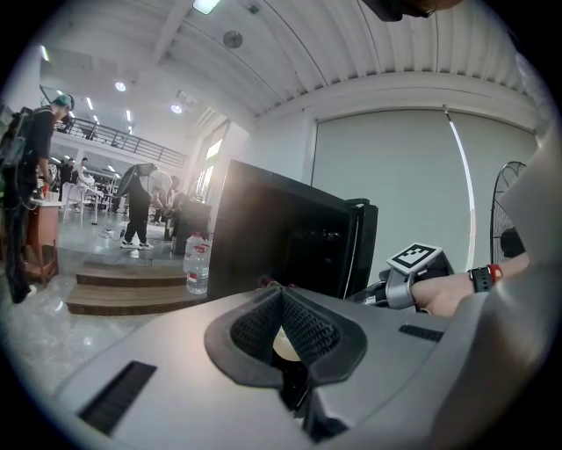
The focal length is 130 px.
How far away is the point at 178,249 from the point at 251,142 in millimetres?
2597

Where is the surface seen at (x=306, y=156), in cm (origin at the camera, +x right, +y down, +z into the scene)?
(32.9, -96.4, 176.9)

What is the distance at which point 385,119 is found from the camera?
128.0 centimetres

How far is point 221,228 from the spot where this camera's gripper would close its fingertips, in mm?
207

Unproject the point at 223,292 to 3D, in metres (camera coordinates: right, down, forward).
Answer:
(-0.134, 0.156, 0.265)

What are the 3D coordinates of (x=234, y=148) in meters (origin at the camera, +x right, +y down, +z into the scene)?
(-1.268, -1.947, 3.058)

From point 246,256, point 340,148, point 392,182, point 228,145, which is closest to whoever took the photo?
point 246,256

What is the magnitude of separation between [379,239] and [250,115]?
3.369 metres

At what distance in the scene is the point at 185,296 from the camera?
1.245 m

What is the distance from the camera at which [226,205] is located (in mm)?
264

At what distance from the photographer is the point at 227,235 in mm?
267

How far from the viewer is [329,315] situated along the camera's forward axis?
67 mm

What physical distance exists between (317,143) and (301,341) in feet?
7.652

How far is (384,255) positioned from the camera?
1179 millimetres

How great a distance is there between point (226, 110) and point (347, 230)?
311.3 centimetres

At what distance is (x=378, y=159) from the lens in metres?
1.327

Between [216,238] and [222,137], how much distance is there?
4.754 m

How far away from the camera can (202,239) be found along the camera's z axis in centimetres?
179.7

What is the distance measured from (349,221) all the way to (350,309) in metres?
0.405

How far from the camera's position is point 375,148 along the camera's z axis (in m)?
1.362

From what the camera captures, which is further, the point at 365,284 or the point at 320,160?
the point at 320,160

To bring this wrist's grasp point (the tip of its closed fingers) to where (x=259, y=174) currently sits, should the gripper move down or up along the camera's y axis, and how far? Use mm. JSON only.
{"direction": "up", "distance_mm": 164}

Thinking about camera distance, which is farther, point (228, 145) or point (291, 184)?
point (228, 145)

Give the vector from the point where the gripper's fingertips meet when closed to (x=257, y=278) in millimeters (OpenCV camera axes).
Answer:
(-129, 209, 491)

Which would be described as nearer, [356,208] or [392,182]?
[356,208]

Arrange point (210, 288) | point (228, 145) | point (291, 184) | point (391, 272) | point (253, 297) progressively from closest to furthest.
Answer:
point (253, 297) → point (391, 272) → point (210, 288) → point (291, 184) → point (228, 145)

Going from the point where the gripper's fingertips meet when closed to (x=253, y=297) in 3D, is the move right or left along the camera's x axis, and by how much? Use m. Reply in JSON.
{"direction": "left", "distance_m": 0.029}
